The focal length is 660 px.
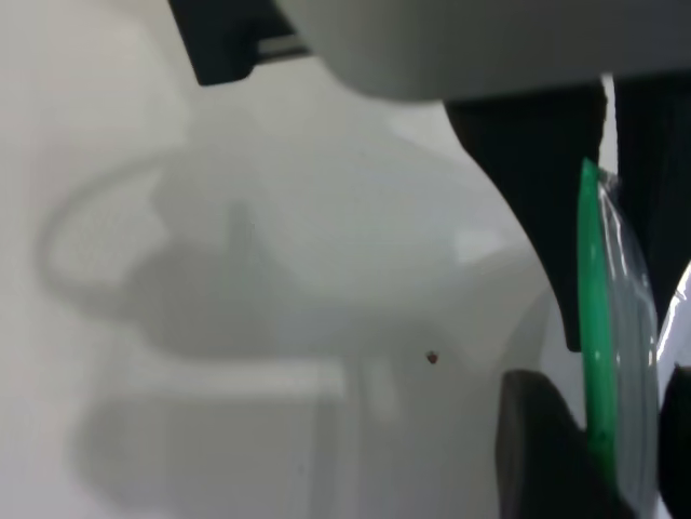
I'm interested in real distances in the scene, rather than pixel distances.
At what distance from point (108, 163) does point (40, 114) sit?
0.101ft

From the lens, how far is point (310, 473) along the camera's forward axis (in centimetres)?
22.5

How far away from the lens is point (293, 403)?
23.0 cm

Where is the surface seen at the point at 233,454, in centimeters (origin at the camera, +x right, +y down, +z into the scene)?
(-4.0, 6.3, 22.2)

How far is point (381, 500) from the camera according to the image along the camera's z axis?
0.745 feet

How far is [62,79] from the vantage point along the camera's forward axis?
0.252m

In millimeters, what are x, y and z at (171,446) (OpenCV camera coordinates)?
(-60, 59, 220)

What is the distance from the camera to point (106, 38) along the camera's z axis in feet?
0.854

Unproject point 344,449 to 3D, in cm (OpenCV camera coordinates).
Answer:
(-0.3, 6.3, 22.9)

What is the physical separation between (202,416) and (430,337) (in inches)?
3.42

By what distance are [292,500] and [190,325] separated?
0.227 feet

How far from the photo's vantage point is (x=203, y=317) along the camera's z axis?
236 millimetres

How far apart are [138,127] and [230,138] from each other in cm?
3.4

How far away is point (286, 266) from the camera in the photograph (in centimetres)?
24.7

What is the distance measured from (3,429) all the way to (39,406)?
0.040 ft

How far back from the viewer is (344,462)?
8.98 inches

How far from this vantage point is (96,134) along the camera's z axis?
0.816 ft

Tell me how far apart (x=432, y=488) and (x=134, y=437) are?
0.337 feet
